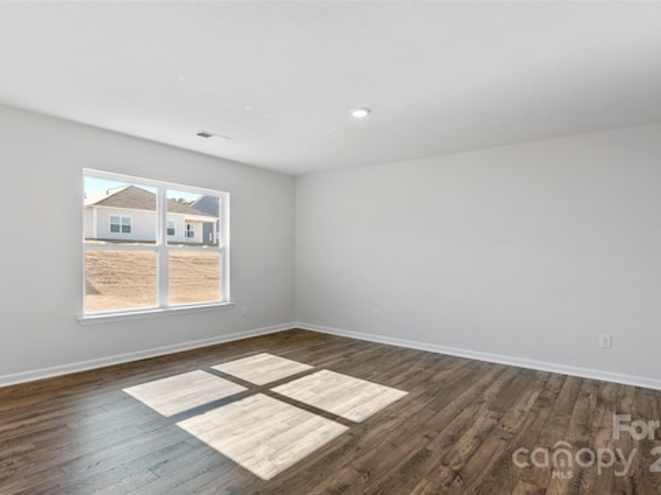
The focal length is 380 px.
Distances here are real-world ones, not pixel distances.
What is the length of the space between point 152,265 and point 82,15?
9.93 ft

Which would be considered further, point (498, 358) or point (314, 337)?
point (314, 337)

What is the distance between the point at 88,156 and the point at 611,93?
4732 mm

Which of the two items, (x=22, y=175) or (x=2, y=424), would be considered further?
(x=22, y=175)

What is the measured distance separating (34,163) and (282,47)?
2.76 metres

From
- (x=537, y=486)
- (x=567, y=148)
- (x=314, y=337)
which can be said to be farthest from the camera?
(x=314, y=337)

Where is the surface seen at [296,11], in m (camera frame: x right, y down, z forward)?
(-0.18, -1.23, 2.00)

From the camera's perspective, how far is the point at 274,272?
5.99 m

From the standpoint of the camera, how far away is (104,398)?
10.1 feet

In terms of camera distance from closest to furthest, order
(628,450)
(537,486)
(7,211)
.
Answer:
(537,486) < (628,450) < (7,211)

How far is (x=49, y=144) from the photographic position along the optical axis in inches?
140

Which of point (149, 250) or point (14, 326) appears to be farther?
point (149, 250)

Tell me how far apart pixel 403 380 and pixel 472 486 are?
1704 mm

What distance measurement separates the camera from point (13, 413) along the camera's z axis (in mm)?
2740

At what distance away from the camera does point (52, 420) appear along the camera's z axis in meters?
2.65

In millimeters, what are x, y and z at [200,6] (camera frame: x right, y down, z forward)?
(-672, -1242, 1945)

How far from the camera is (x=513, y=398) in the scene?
3.34 metres

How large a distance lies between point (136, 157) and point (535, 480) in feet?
14.9

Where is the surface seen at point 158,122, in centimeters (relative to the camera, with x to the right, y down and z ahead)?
(-169, -122, 368)

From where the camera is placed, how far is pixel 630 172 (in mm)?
3840

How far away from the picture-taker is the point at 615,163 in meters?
3.91

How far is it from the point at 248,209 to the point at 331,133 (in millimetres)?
2081

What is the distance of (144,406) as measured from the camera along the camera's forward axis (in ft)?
9.63
